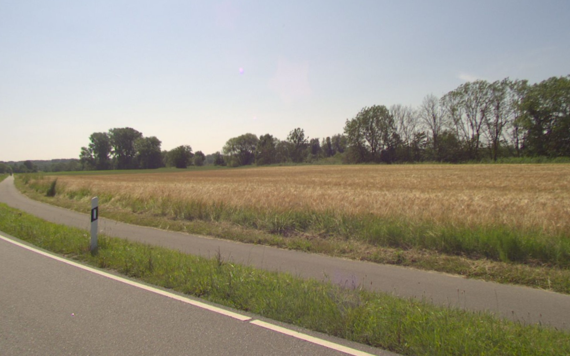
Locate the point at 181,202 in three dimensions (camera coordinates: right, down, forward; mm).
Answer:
(-3369, 782, 14115)

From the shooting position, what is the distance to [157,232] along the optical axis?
12.9 metres

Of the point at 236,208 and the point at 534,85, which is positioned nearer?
the point at 236,208

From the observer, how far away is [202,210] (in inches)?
550

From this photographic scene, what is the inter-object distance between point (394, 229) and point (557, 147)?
236ft

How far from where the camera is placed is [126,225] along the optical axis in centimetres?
1433

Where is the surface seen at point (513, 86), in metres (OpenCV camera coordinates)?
(38.20, -14.89, 75.14)

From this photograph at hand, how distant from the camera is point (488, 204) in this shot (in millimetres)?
11527

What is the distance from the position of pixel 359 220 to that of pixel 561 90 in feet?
237

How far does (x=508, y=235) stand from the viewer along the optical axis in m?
7.90

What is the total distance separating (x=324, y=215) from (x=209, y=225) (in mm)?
3356

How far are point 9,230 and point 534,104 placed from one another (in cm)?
7507

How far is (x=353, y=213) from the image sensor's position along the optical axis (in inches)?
419

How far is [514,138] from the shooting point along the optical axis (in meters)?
78.3

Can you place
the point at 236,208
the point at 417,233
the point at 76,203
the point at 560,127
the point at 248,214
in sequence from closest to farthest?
1. the point at 417,233
2. the point at 248,214
3. the point at 236,208
4. the point at 76,203
5. the point at 560,127

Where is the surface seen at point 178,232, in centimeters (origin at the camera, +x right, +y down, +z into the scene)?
(-309, 153, 1256)

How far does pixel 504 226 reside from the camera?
8673 mm

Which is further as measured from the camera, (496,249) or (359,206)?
(359,206)

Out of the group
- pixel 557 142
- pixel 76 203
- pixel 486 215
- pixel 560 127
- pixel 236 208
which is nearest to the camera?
pixel 486 215

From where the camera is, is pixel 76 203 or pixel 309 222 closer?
pixel 309 222

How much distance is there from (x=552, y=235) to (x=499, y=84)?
79653 millimetres

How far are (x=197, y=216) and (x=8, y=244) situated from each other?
537 cm

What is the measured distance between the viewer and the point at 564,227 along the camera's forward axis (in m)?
8.40
